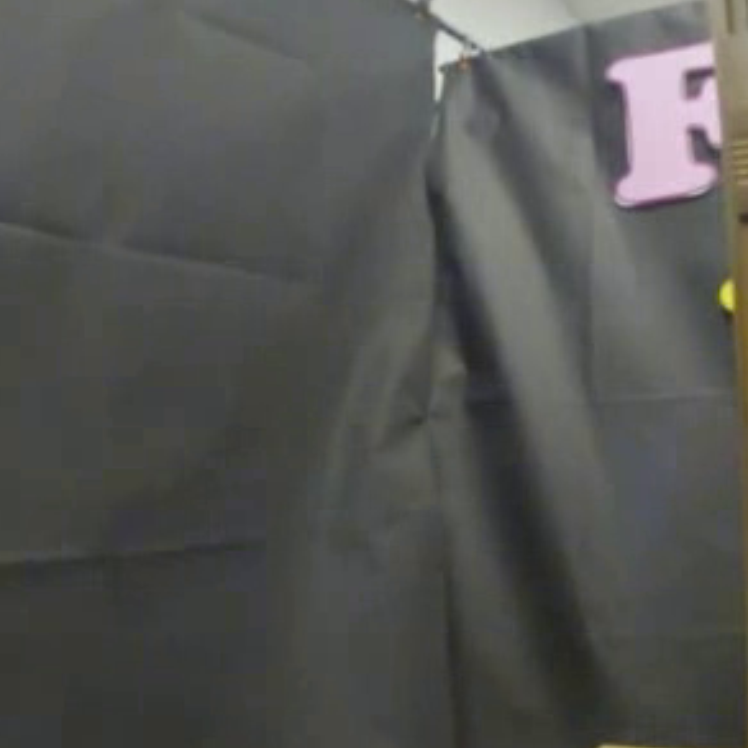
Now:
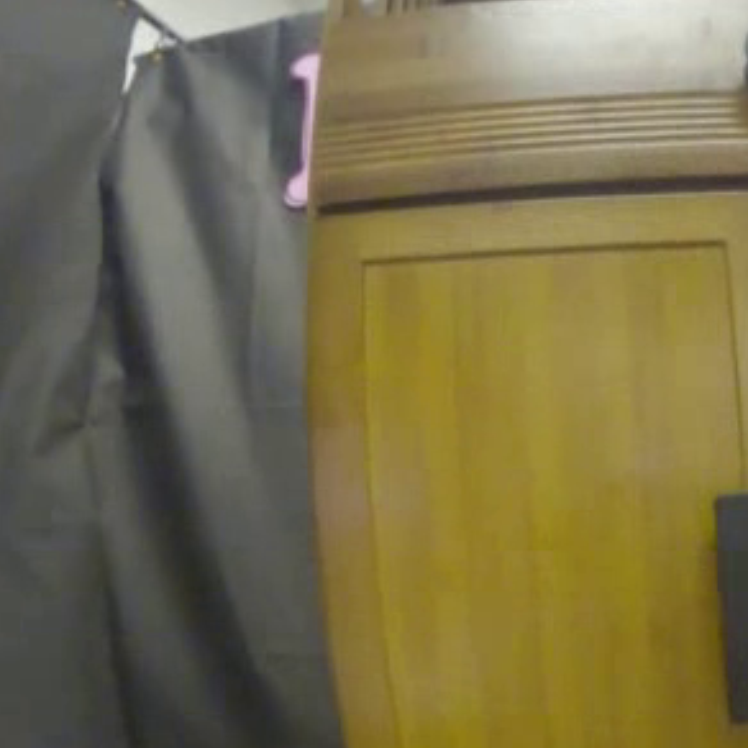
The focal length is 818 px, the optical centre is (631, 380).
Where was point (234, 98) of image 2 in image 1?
[550, 104]
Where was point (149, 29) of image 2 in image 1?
[450, 39]
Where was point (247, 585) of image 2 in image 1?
[595, 575]
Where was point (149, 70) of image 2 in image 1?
[458, 79]
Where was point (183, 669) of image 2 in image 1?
[516, 652]
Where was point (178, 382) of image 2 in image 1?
[531, 380]
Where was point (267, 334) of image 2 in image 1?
[621, 333]
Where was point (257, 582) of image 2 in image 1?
[605, 572]
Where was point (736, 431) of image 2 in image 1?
out of view
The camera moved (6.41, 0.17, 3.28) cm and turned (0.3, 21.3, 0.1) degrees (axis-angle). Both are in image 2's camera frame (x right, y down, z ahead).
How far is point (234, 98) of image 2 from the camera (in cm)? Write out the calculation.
Match in image 1: (550, 104)
Lens distortion: too large to triangulate
Depth by eye ≈ 112.5 cm
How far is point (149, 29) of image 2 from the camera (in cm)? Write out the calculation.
Match in image 1: (450, 39)
Lens distortion: too large to triangulate
Depth by eye ≈ 122.9 cm
